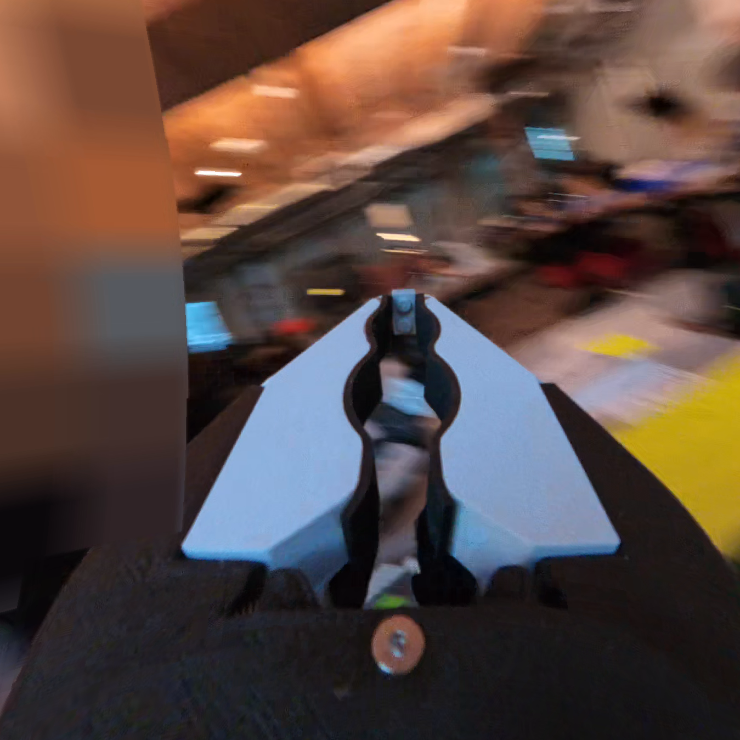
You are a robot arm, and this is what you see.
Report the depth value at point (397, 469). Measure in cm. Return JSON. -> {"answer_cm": 32.9}
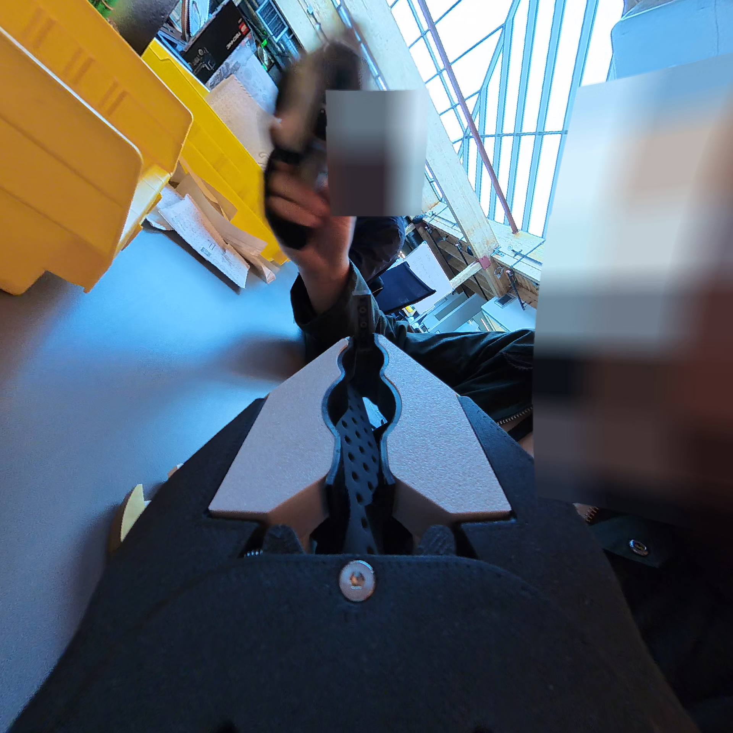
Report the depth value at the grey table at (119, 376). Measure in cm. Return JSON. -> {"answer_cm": 17.1}
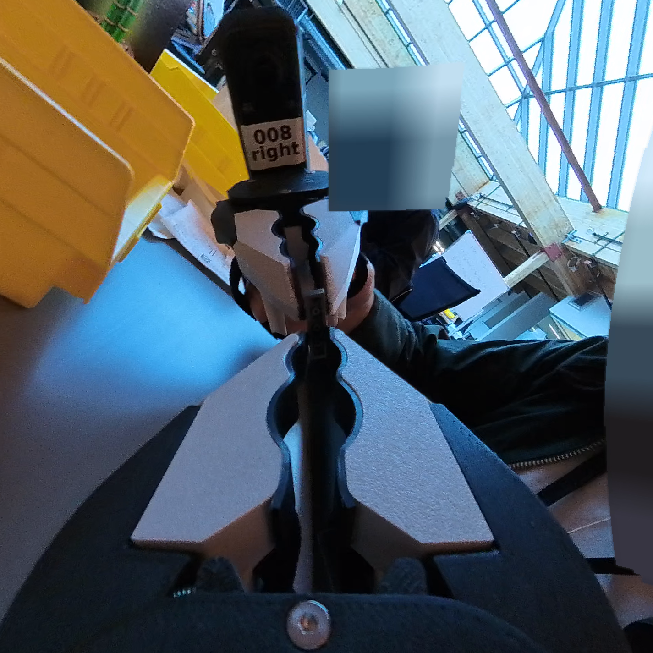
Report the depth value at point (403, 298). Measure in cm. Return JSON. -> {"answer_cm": 133.0}
